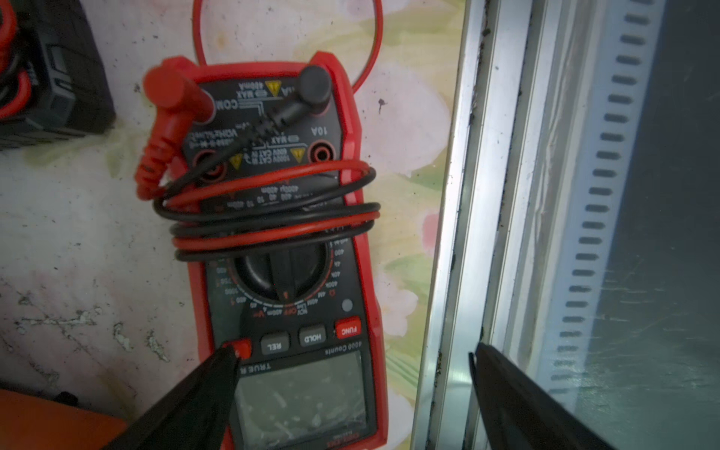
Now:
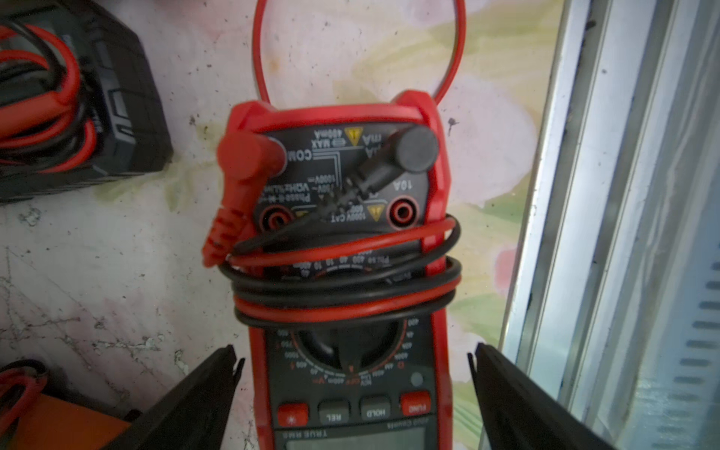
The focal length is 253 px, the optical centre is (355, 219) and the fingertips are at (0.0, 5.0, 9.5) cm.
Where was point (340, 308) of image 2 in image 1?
[268, 231]
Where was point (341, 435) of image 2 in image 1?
[283, 367]
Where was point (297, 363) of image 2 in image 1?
[237, 299]
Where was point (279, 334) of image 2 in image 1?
[218, 272]
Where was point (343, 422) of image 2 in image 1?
[284, 351]
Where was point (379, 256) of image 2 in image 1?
[304, 194]
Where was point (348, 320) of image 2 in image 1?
[276, 241]
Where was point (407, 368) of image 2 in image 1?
[337, 295]
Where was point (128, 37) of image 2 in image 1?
[69, 0]
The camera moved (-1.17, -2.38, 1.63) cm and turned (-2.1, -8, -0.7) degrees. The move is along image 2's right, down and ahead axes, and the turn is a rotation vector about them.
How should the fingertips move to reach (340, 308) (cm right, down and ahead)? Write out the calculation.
Match in image 1: (268, 231)
Lens distortion: small
Corrected for the turn = (268, 231) rotated by (2.1, 8, 0.7) degrees = (306, 221)
Parallax in y = 221 - 308 = -87 px
Pixels from centre = 221 - 219 = 2 px
Depth = (focal length * move down - pixels from centre * move ahead) / parallax = (253 * (-2.38) - 2 * 1.63) / (-87) = (-602.14 - 3.26) / (-87) = -605.4 / (-87) = 7.0 cm
Right of the camera = (x - centre x) * depth / focal length = (340 - 355) * 7.0 / 253 = -0.4 cm
Down from the camera = (y - centre y) * depth / focal length = (308 - 219) * 7.0 / 253 = 2.5 cm
Offset = (right, down, depth) - fingertips = (-0.4, 2.5, 7.0) - (0.0, 5.0, 9.5) = (-0.4, -2.5, -2.5) cm
Between the fingers? no
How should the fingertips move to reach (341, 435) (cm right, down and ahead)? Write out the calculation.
Match in image 1: (283, 367)
Lens distortion: small
Corrected for the turn = (283, 367) rotated by (2.1, 8, 0.7) degrees = (319, 350)
Parallax in y = 350 - 435 = -85 px
Pixels from centre = 350 - 219 = 131 px
Depth = (focal length * move down - pixels from centre * move ahead) / parallax = (253 * (-2.38) - 131 * 1.63) / (-85) = (-602.14 - 213.53) / (-85) = -815.67 / (-85) = 9.6 cm
Right of the camera: about -0.5 cm
Down from the camera: about 7.7 cm
Offset = (right, down, depth) - fingertips = (-0.5, 7.7, 9.6) - (0.0, 5.0, 9.5) = (-0.5, 2.7, 0.1) cm
Between the fingers? no
